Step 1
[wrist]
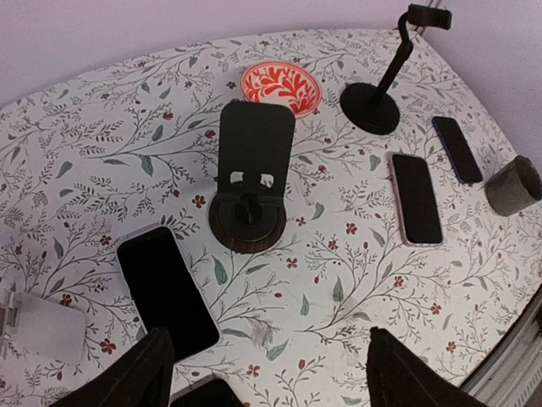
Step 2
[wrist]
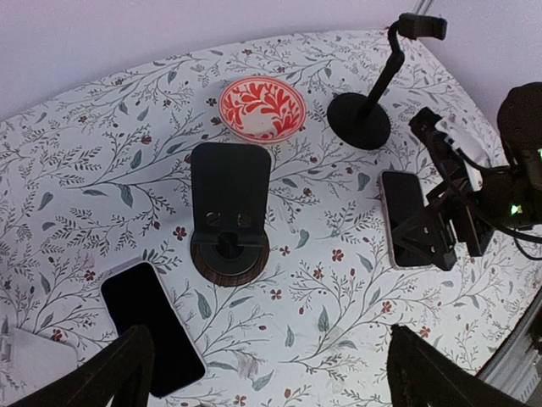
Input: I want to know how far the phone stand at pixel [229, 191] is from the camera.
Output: about 253 mm
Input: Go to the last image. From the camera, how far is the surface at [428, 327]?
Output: about 329 mm
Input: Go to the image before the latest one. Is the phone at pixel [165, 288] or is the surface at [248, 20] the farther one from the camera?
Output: the surface at [248, 20]
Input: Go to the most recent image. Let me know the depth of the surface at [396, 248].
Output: about 359 mm
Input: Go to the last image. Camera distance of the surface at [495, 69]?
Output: about 499 mm
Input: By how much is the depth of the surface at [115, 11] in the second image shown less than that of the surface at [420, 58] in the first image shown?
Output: 258 mm
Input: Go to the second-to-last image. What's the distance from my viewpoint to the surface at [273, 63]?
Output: about 403 mm
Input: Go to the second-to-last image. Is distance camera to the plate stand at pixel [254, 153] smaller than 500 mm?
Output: yep
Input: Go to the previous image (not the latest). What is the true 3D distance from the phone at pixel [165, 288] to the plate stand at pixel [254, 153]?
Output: about 171 mm
